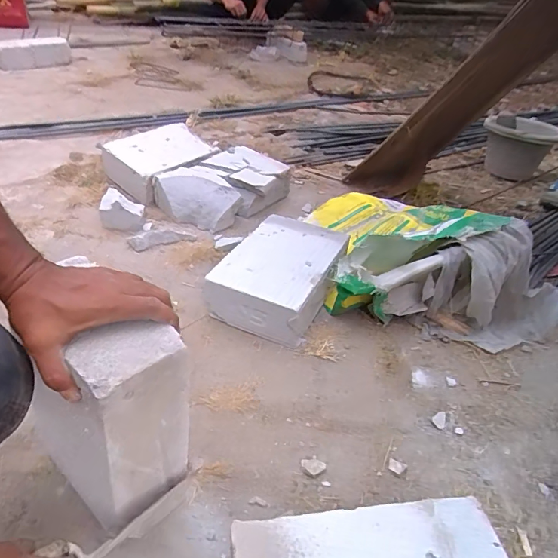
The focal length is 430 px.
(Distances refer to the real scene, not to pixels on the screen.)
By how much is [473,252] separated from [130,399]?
671 millimetres

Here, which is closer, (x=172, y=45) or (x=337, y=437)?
(x=337, y=437)

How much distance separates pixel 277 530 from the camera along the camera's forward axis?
0.472 m

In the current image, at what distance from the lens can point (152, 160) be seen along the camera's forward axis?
123.1 centimetres

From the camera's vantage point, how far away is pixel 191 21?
2.464 meters

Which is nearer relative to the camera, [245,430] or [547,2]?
[245,430]

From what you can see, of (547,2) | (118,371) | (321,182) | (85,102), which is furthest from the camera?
(85,102)

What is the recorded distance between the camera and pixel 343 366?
786 mm

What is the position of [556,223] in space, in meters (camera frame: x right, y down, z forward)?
(0.834, -0.166, 1.297)

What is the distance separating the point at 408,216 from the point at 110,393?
86.7 centimetres

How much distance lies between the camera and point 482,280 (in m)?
0.807

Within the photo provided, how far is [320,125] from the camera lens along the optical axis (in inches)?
71.42

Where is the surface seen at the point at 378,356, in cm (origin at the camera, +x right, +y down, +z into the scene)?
(18.8, 14.5, 81.2)

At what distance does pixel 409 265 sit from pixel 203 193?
592 millimetres

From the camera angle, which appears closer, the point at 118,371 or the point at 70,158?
the point at 118,371

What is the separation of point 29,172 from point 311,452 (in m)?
1.135

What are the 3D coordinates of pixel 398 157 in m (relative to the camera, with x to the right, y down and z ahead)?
(0.363, -0.368, 1.313)

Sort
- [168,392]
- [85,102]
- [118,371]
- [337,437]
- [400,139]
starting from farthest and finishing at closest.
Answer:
[85,102] → [400,139] → [337,437] → [168,392] → [118,371]

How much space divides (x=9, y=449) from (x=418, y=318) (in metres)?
0.757

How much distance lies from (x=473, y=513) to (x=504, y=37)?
976 millimetres

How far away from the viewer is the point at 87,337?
16.13 inches

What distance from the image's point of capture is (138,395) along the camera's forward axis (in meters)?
0.401

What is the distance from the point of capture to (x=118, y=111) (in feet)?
5.418
